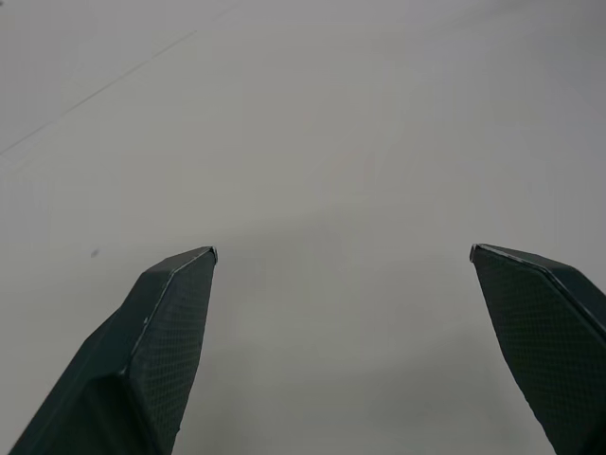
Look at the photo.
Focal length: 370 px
Guess how far the spot at [563, 359] is from the lens. (Unit: centimetres) Round it.
7 centimeters
how far away is the spot at [526, 324] from the camera in this shot
(Unit: centimetres) Round it.
8 centimeters
Report the depth value at the spot at [532, 315]. (Unit: centimetres) Round it.
7 centimeters
For the log: distance between the spot at [563, 359] and the spot at [184, 294] in centimetres? Round it.
7 centimeters
what is distance of the spot at [171, 266] to the camera
(Unit: centimetres) Round it.
8 centimeters
Along the viewing direction, how far away is the spot at [184, 294] in centimetres? Round it.
8 centimeters
Need depth of the spot at [513, 295] from the camera. (Unit: centimetres) Round it.
8 centimeters
